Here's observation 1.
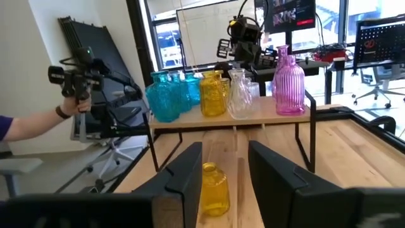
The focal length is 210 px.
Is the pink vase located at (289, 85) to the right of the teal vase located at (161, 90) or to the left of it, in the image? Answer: Right.
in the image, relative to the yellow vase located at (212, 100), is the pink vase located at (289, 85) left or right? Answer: Right.
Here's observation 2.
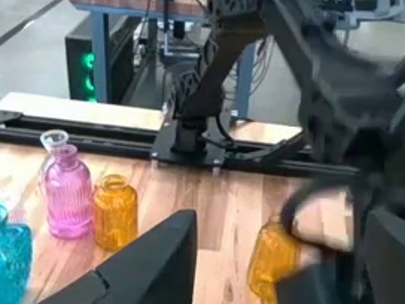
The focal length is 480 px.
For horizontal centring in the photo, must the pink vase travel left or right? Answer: Right.
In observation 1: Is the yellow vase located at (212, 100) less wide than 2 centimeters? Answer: No.
